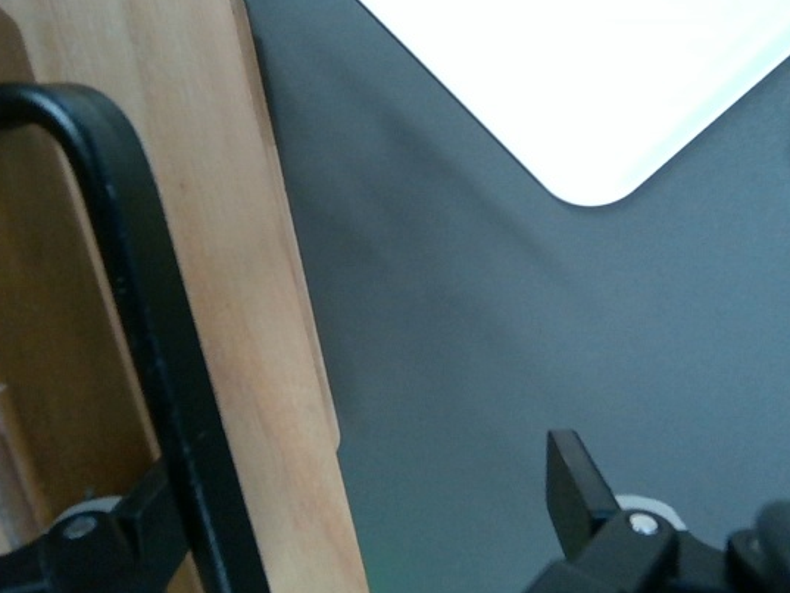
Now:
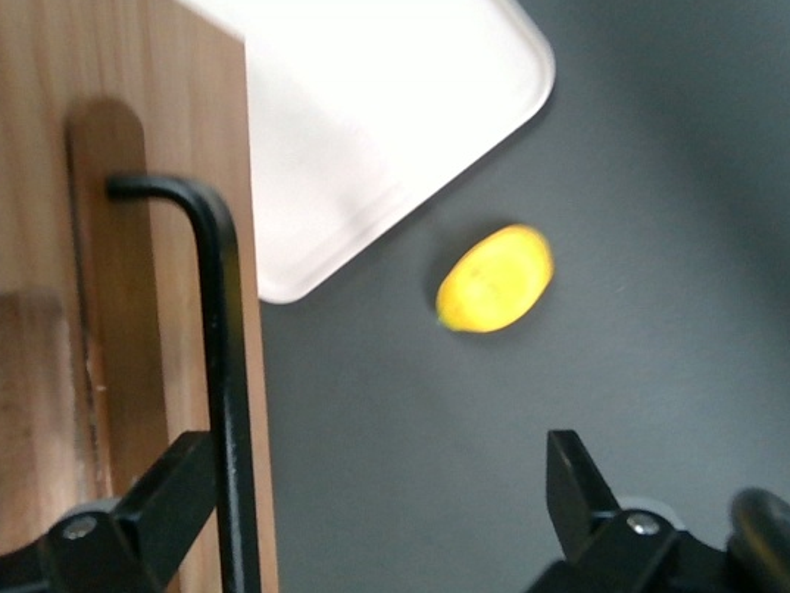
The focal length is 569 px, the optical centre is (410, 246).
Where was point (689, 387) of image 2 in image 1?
out of view
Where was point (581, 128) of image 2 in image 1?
out of view
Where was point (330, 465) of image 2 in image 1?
[662, 395]
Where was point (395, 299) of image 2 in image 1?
[750, 183]
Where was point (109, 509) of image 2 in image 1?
on the gripper
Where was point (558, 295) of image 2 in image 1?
out of view
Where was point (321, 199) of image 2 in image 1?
[641, 65]
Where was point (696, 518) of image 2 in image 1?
out of view
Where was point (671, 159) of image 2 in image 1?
out of view
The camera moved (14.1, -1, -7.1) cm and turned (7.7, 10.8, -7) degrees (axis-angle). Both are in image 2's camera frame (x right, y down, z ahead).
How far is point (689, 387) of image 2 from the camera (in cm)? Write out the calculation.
Same point in image 1: out of view, so can't triangulate
Depth ≈ 39.7 cm
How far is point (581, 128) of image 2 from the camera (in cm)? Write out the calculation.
Same point in image 1: out of view, so can't triangulate
Depth ≈ 38.8 cm
